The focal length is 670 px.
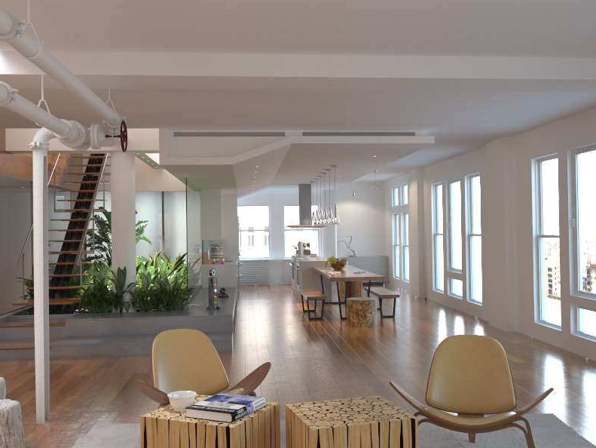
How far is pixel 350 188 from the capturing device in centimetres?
1779

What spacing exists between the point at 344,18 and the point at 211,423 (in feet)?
8.47

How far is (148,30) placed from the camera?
4.48 metres

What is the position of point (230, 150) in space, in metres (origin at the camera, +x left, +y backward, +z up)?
(0.84, -8.32, 0.91)

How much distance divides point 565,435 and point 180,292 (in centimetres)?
596

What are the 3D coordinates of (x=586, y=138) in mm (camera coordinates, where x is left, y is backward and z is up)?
(-3154, -7216, 935)

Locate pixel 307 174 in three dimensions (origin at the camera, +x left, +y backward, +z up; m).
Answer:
(-0.19, -12.96, 0.96)

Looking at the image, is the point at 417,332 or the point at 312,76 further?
the point at 417,332

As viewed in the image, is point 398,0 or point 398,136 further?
point 398,136

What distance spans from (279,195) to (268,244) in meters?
1.37

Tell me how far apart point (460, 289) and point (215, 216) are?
483 centimetres

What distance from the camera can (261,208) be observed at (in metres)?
18.3

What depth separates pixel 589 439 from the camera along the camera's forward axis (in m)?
4.51

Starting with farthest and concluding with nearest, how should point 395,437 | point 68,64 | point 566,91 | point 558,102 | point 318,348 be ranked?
point 318,348 > point 558,102 > point 566,91 > point 68,64 > point 395,437

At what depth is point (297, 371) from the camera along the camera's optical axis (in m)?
6.89

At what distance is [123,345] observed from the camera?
7.98 meters

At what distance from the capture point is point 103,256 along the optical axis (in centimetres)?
1226

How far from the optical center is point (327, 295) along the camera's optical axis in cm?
1336

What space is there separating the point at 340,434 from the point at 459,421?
91 centimetres

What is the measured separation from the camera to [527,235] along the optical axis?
8782mm

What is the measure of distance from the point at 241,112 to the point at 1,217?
8309 mm

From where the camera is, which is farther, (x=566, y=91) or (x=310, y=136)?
(x=310, y=136)

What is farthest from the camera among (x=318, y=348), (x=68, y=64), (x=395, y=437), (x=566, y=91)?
(x=318, y=348)
